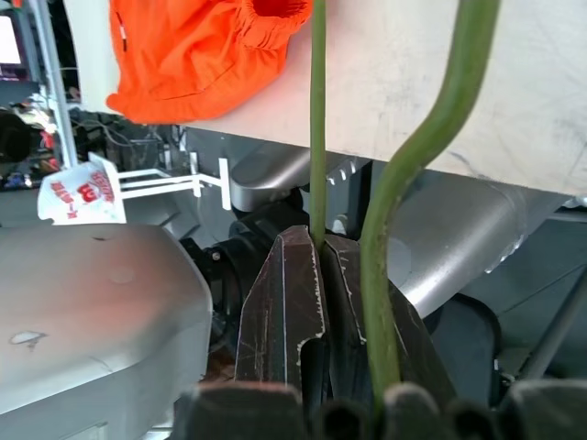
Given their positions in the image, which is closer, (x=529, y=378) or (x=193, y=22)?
(x=193, y=22)

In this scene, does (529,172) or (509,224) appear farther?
(509,224)

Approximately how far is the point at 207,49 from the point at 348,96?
125mm

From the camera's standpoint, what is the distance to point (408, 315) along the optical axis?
0.203ft

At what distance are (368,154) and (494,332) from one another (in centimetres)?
44.3

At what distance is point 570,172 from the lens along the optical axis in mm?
105

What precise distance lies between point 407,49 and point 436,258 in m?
0.193

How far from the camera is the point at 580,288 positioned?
53.8cm

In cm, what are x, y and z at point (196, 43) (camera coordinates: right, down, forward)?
(-6.4, -12.3, 25.0)

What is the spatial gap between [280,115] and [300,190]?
0.886 feet

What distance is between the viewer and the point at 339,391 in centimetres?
6.2

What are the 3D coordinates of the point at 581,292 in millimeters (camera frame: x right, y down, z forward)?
(435, 109, 530)

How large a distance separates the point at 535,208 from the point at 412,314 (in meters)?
0.331

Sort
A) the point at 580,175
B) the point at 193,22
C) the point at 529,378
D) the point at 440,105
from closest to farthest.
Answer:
1. the point at 440,105
2. the point at 580,175
3. the point at 193,22
4. the point at 529,378

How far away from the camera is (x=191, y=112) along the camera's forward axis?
0.287 metres

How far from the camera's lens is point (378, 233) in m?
0.059

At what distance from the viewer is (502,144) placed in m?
0.118

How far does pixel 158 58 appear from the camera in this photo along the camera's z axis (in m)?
0.300

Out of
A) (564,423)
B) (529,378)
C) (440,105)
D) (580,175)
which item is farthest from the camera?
(529,378)

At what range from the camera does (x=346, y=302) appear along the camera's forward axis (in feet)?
0.205

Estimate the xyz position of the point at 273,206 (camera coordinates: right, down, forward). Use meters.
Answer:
(-0.018, -0.016, 0.434)

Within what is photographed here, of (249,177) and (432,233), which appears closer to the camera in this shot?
(432,233)

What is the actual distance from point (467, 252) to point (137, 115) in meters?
0.350
